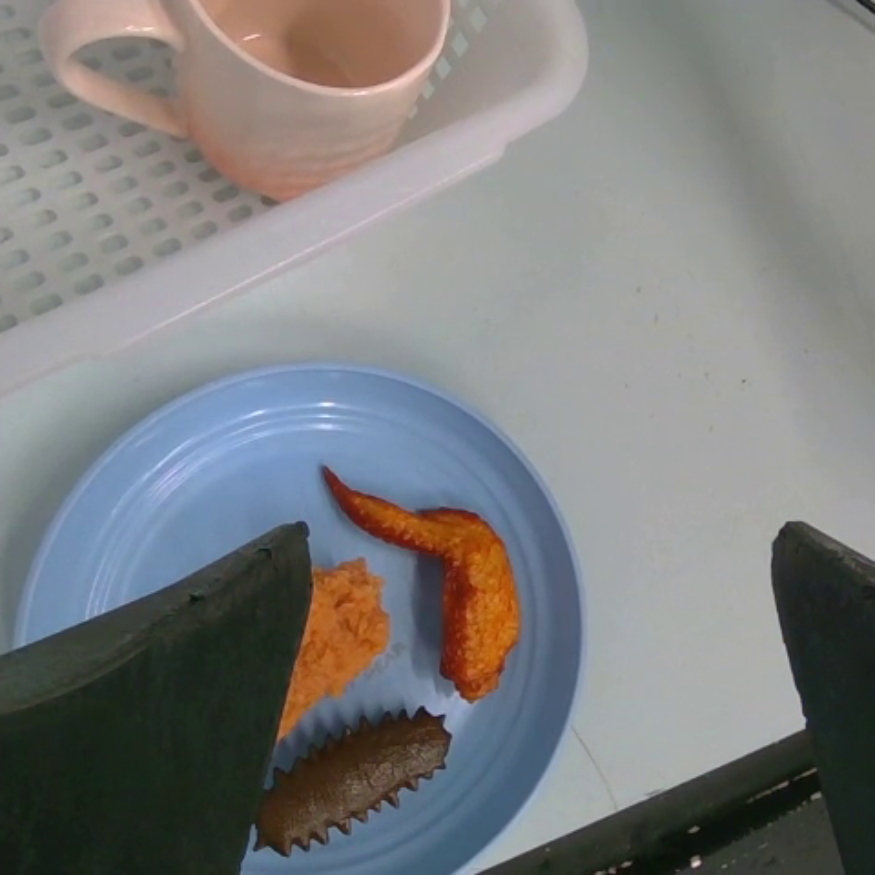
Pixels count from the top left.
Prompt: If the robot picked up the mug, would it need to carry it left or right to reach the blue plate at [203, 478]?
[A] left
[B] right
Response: A

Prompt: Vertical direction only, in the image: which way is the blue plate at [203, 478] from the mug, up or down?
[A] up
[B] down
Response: B

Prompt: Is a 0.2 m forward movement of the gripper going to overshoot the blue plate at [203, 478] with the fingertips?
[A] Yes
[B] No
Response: A

